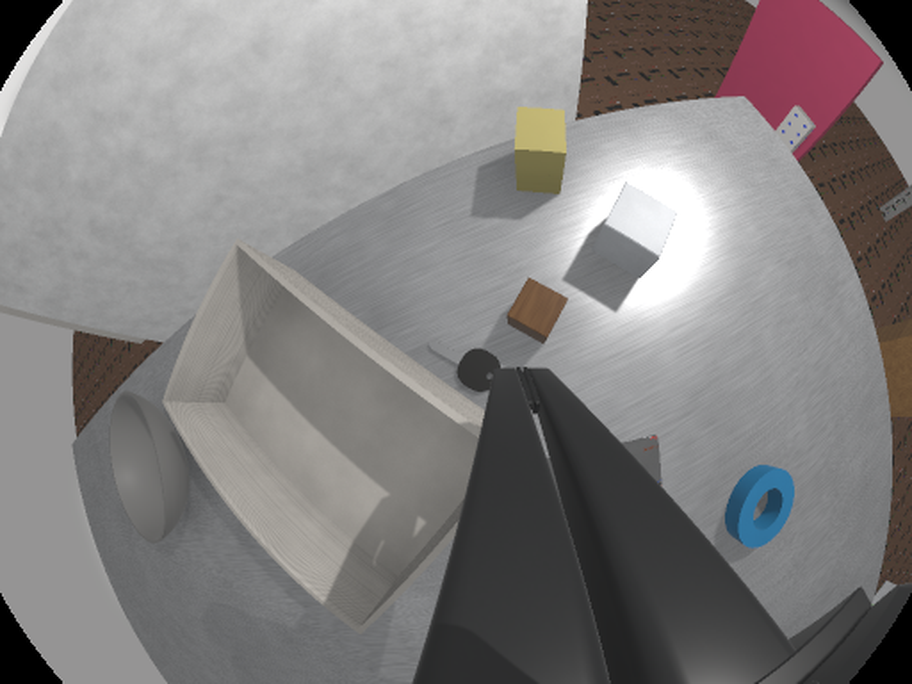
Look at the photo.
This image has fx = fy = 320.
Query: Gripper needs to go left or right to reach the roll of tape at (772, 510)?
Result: right
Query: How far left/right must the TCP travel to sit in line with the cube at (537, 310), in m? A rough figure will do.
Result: right 0.02
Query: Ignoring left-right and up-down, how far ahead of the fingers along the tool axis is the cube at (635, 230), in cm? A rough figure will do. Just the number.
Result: 8
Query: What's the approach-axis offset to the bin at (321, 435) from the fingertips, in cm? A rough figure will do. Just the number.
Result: 7
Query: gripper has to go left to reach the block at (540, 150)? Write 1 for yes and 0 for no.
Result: 0
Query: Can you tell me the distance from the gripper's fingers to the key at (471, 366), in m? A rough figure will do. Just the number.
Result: 0.09
